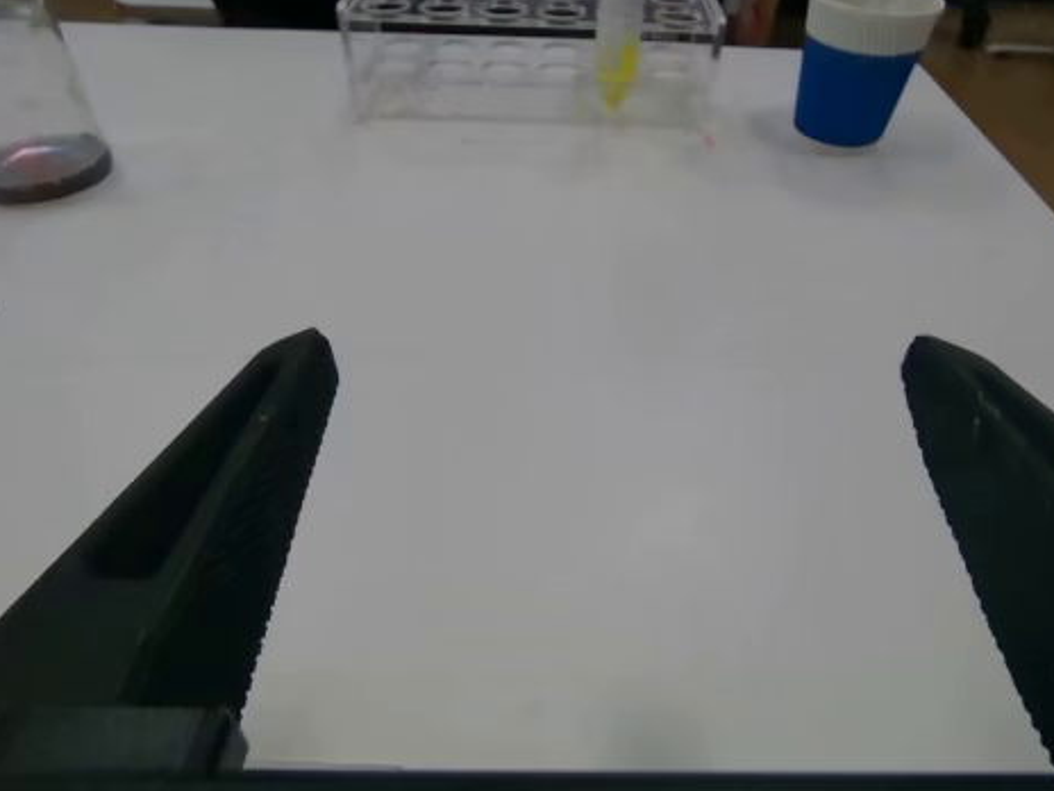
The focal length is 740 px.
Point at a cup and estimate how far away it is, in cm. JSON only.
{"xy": [871, 17], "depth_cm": 41.6}
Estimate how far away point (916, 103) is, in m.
0.542
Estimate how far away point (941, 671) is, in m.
0.233
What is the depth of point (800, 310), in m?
0.364
